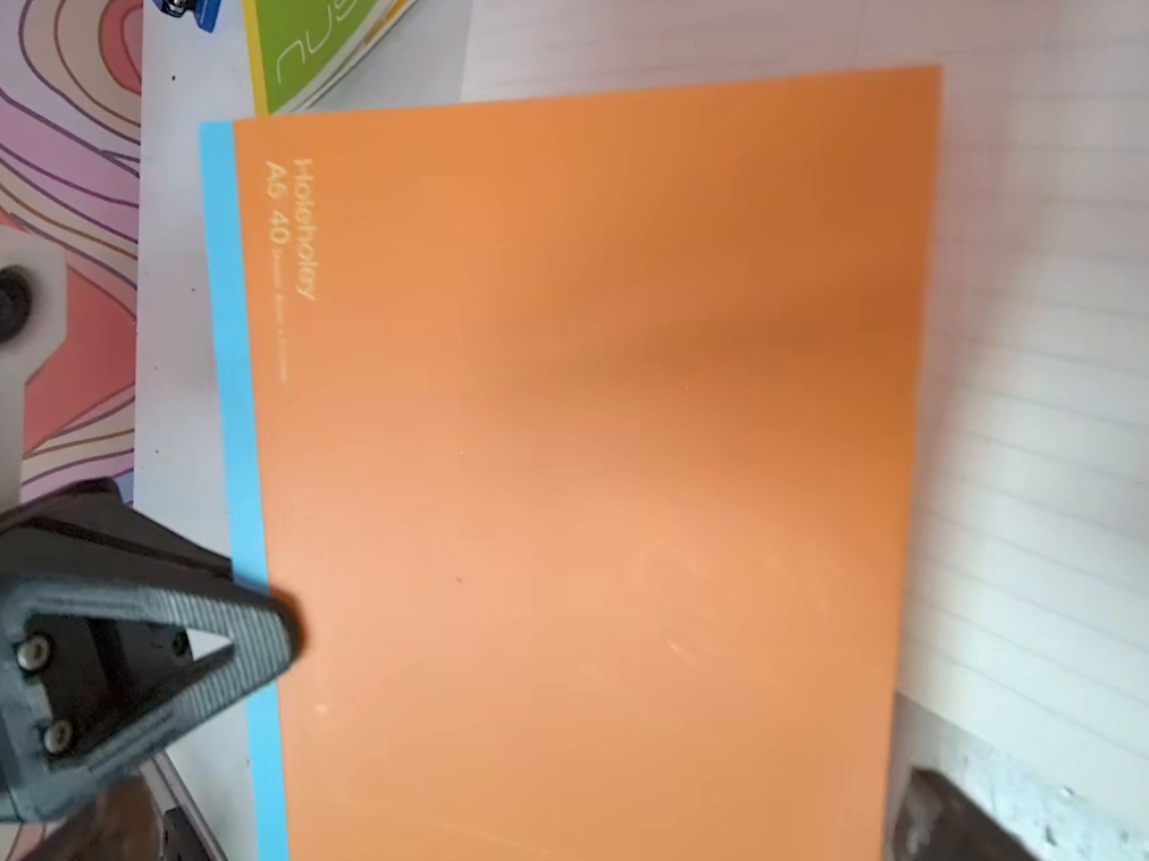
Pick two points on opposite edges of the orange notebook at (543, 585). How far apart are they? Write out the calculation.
True size ≈ 13.9 cm
Edge pixels: (291, 600), (905, 565)
Apparent size = √((905 - 291)² + (600 - 565)²) = 615 px
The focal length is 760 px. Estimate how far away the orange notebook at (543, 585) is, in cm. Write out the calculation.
Depth = focal length · true size / apparent size = 760 · 13.9 / 615 = 17.2 cm
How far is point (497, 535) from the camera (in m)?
0.17
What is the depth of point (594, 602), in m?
0.17
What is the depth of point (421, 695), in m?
0.18
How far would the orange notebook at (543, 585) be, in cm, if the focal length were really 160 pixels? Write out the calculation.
Depth = focal length · true size / apparent size = 160 · 13.9 / 615 = 3.6 cm
